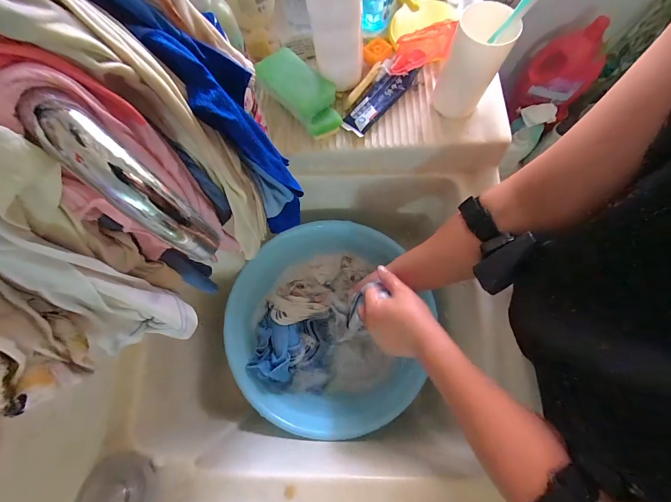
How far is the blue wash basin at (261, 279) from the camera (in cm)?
54.1
